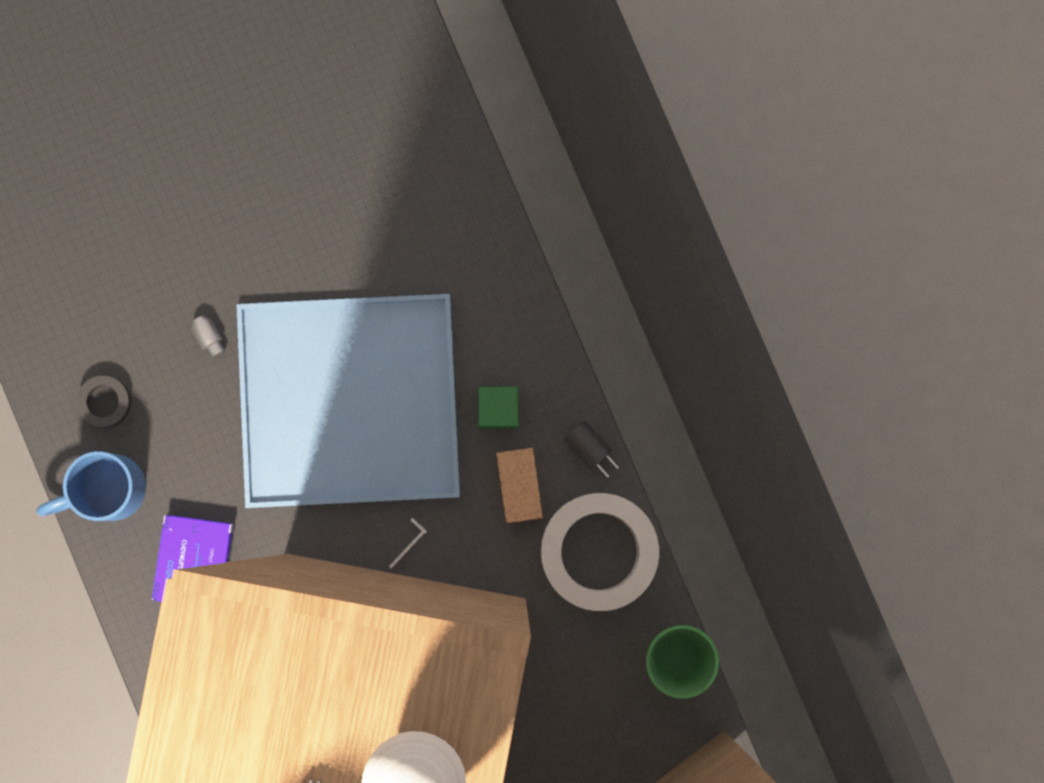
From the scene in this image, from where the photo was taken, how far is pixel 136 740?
58.82 inches

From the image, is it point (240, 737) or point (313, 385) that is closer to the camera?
point (240, 737)

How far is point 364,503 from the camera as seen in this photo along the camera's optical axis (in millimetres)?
2253

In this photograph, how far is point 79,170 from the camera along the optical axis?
2271mm

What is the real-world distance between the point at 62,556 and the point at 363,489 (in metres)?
0.965

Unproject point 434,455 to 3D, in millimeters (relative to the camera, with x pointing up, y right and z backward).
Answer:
(-63, -87, -2253)

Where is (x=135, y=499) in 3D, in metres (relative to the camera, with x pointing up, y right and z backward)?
(-0.105, -0.375, -2.205)

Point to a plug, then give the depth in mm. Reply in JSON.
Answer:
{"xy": [207, 336], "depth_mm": 2240}

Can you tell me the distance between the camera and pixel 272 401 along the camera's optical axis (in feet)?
7.401

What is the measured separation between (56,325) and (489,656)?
3.002ft

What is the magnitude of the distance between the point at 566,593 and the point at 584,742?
15.6 centimetres

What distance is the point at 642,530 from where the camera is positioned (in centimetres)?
220.5

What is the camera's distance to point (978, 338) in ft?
10.193

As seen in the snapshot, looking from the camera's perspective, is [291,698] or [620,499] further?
[620,499]

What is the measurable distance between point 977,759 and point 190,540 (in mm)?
1313

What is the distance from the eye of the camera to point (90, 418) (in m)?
2.238

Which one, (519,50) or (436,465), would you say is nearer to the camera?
(436,465)

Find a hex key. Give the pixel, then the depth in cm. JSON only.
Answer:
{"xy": [411, 544], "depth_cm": 224.7}

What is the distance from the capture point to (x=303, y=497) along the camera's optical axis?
2.250 m
